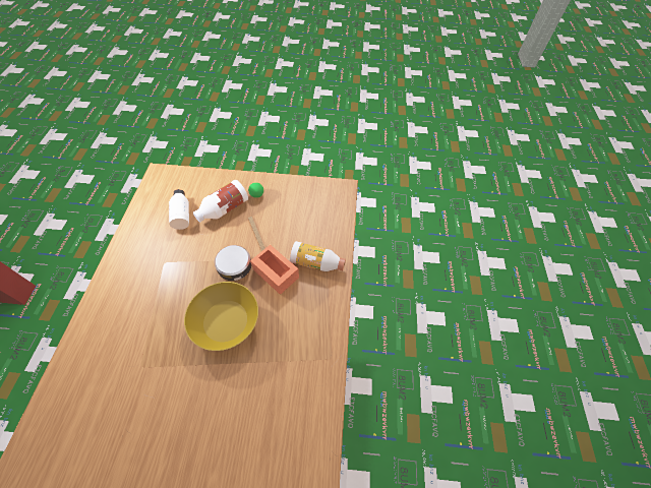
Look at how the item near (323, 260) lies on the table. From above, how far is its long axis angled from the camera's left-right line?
~16 degrees.
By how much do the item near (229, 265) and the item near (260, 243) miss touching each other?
~33 millimetres.
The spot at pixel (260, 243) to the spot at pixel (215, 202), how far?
~157 millimetres.
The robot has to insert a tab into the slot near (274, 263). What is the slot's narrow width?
~31 millimetres.
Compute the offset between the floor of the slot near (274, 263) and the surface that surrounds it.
~35 millimetres.
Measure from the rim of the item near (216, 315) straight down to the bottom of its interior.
~38 millimetres.
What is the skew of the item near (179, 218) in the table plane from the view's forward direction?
~14 degrees.
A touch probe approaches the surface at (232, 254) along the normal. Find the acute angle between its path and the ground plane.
~90 degrees.
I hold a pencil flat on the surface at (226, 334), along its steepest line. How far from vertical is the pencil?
~89 degrees.
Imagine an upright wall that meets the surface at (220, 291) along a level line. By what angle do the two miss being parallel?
~37 degrees.
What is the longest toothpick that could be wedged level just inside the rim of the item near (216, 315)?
~154 millimetres.
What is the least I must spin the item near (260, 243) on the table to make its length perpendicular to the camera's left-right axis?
~25 degrees.
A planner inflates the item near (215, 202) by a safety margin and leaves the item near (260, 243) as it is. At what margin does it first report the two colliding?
~43 millimetres.
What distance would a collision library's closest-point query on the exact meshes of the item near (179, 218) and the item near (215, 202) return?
~15 millimetres.
